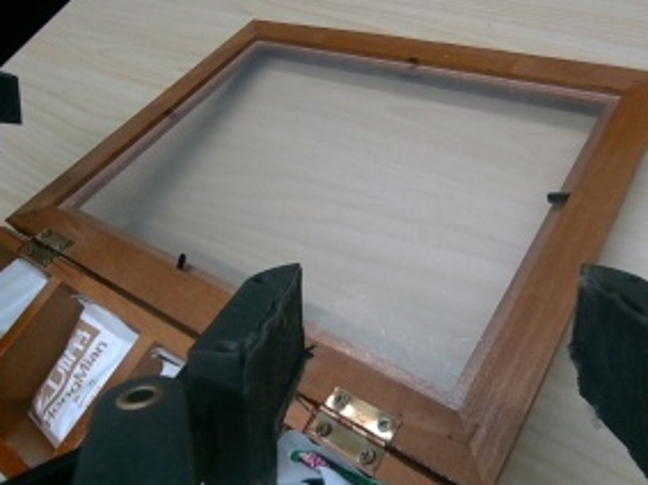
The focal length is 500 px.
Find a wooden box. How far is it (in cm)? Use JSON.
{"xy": [431, 161], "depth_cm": 25.0}
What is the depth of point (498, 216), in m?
0.224
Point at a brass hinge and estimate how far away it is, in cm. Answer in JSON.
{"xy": [351, 426], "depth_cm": 14.4}
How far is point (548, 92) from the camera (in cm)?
23.2
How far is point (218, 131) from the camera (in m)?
0.305
